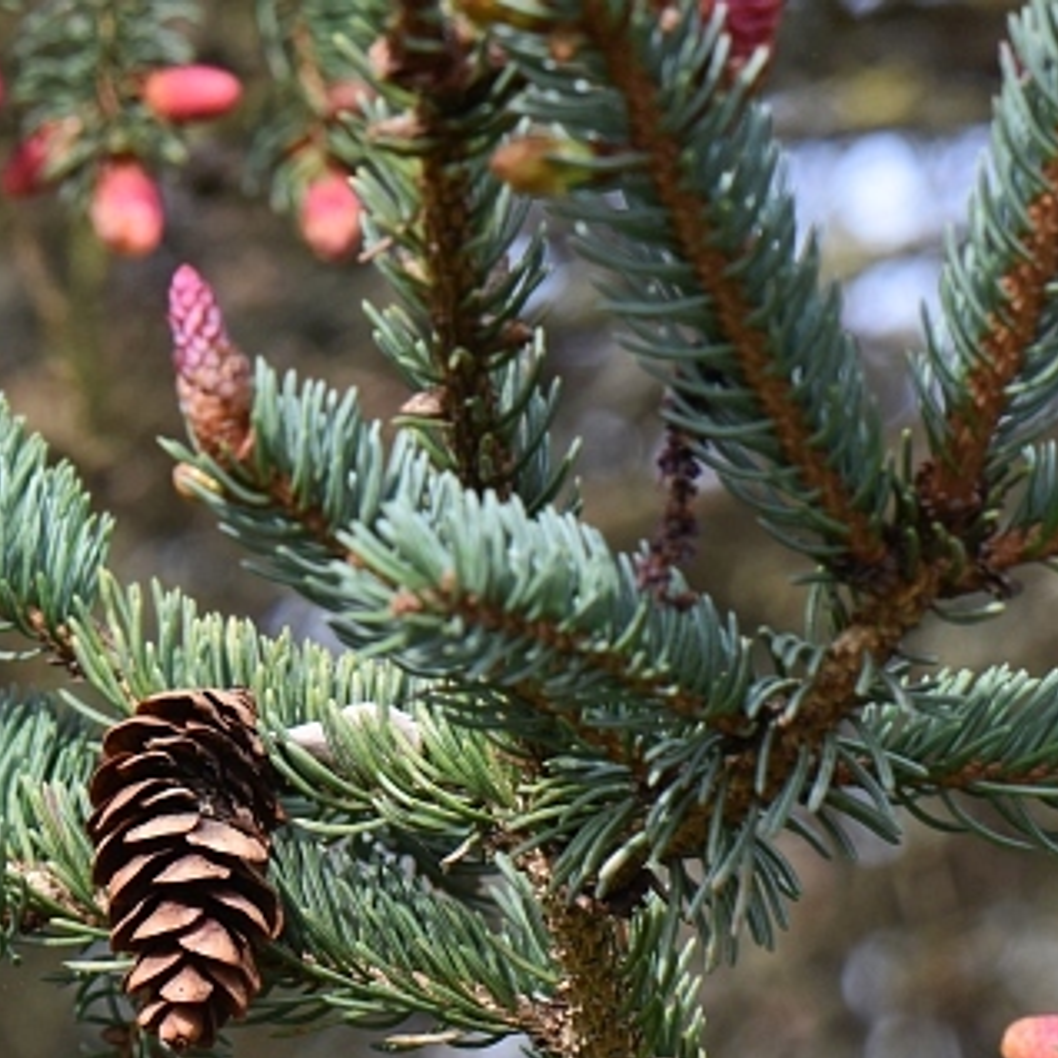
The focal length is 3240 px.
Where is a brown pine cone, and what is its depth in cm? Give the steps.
Pixel: (187, 856)
Edge pixels: (184, 693), (191, 1046)
Apparent size = √((191 − 184)² + (1046 − 693)²) = 353 px
True size ≈ 4.3 cm
Depth = focal length × true size / apparent size = 3240 × 4.3 / 353 = 39.5 cm
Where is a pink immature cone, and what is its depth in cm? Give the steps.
Pixel: (211, 370)
Edge pixels: (181, 267), (234, 457)
Apparent size = √((234 − 181)² + (457 − 267)²) = 197 px
True size ≈ 2.0 cm
Depth = focal length × true size / apparent size = 3240 × 2.0 / 197 = 32.9 cm
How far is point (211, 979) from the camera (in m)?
0.39
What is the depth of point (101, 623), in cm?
43.4
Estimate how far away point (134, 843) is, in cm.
38.9
